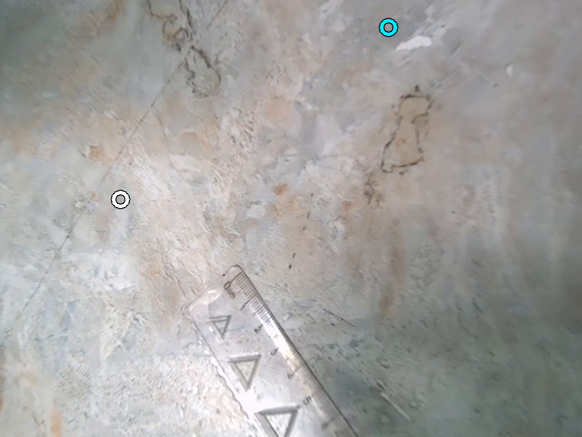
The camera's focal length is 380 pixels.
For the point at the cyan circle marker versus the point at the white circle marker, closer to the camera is the point at the cyan circle marker.
